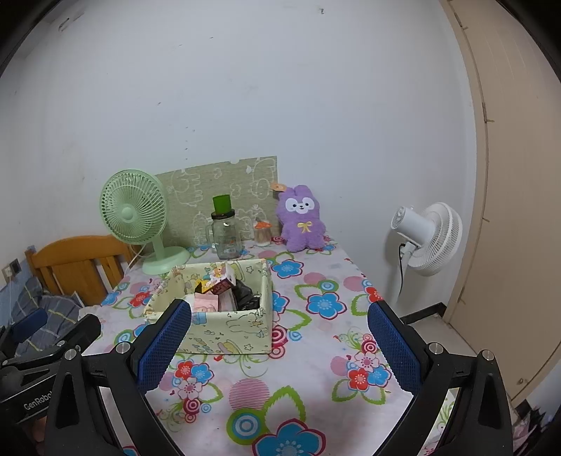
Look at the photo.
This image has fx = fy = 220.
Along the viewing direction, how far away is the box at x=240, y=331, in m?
0.28

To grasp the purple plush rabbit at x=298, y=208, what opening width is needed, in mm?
118

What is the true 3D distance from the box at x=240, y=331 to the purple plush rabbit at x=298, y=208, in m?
0.44

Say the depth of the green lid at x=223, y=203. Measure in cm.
58

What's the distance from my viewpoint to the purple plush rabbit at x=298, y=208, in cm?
65

